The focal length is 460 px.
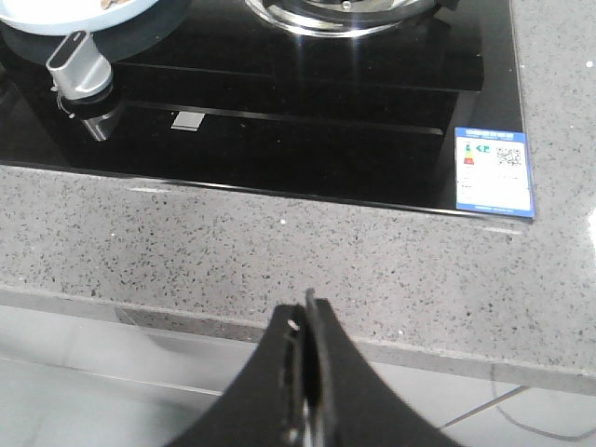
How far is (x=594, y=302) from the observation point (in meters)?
0.256

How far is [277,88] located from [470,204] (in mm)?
161

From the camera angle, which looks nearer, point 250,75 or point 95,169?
point 95,169

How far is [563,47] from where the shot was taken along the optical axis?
1.179 feet

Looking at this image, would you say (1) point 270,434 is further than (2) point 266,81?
No

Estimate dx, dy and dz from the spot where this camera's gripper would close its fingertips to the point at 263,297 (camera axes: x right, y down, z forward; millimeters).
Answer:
(-21, 17, 147)

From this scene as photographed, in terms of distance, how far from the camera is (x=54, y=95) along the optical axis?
348 millimetres

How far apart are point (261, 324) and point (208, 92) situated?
18.1 centimetres

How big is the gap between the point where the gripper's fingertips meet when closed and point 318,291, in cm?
14.8

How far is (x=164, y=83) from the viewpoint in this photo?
349mm

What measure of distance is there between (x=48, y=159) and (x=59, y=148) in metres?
0.010

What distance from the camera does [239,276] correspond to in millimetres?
271

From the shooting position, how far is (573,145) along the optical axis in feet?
1.020

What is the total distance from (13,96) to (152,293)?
0.204 meters

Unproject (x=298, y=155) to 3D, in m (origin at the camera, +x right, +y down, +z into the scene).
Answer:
(0.002, -0.038, 0.309)

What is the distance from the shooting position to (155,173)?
0.308 meters

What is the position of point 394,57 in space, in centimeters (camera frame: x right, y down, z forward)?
(7.6, -11.9, 35.4)

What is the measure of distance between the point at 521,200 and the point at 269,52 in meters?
0.214

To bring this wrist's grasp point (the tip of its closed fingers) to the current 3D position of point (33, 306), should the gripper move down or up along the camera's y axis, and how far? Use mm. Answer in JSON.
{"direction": "down", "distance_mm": 25}

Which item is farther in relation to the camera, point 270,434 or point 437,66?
point 437,66

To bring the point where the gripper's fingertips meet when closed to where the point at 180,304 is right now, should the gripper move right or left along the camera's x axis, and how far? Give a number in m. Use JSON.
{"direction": "left", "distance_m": 0.069}

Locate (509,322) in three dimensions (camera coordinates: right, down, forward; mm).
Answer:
(117, 60, 251)

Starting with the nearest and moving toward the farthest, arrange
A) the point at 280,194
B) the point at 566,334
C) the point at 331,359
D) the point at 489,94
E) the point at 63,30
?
1. the point at 331,359
2. the point at 566,334
3. the point at 280,194
4. the point at 489,94
5. the point at 63,30

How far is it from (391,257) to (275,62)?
181 mm

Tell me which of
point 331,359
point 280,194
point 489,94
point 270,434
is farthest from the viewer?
point 489,94

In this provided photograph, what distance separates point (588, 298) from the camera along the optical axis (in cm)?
25.7

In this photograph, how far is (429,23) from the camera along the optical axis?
372mm
